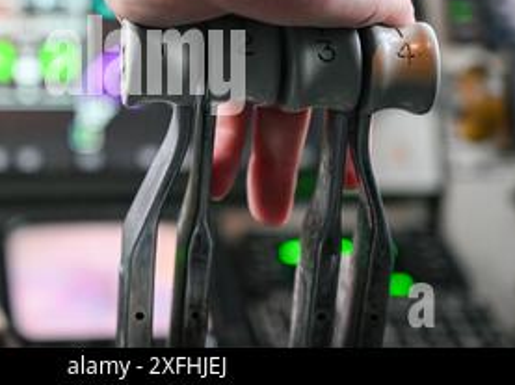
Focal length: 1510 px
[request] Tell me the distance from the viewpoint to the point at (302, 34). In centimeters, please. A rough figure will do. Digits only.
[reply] 48
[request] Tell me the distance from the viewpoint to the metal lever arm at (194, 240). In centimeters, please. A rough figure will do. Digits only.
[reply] 51
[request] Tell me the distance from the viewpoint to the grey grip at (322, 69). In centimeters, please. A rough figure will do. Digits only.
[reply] 48
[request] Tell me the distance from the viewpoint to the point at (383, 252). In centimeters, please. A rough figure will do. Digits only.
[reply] 52
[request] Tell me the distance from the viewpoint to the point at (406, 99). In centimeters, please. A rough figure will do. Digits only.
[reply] 50
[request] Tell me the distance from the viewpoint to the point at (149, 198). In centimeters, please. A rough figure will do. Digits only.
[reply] 51
